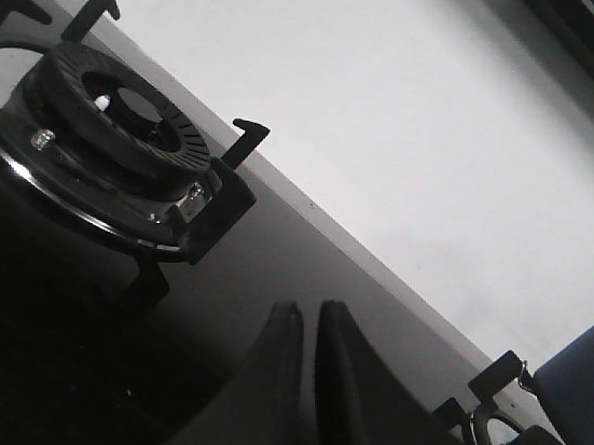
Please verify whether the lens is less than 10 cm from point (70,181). no
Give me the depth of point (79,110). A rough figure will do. Looking through the camera, point (79,110) is about 26 cm away.
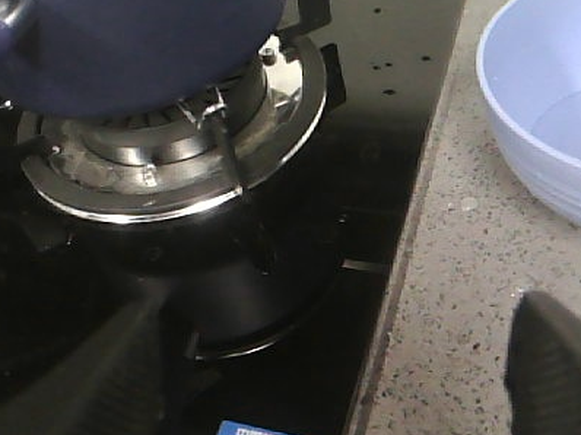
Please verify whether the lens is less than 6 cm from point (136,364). no
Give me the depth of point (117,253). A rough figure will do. Looking through the camera, point (117,253) is about 36 cm away.
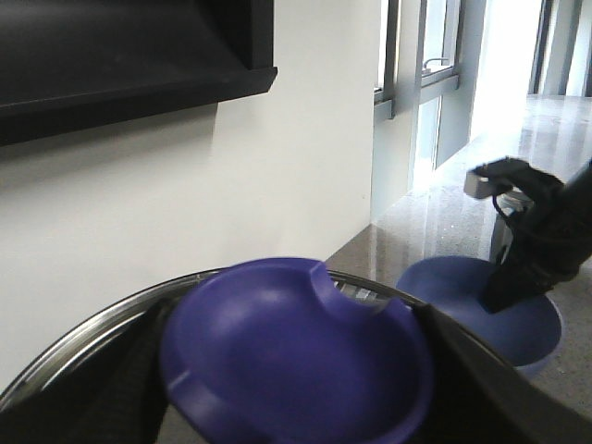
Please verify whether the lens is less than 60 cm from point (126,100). yes
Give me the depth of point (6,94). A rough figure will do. Looking through the camera, point (6,94) is about 25 cm away.
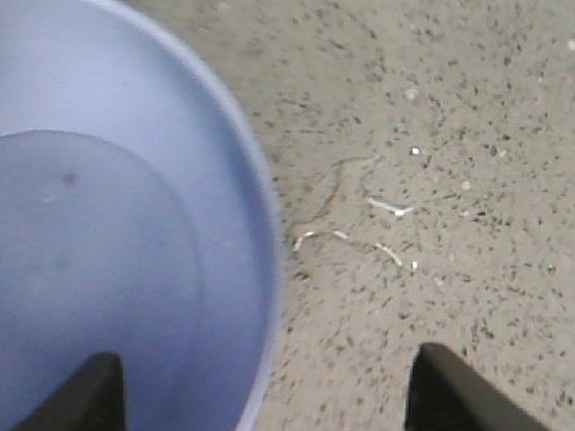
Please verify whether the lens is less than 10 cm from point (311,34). no
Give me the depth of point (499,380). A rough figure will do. Looking through the camera, point (499,380) is about 23 cm away.
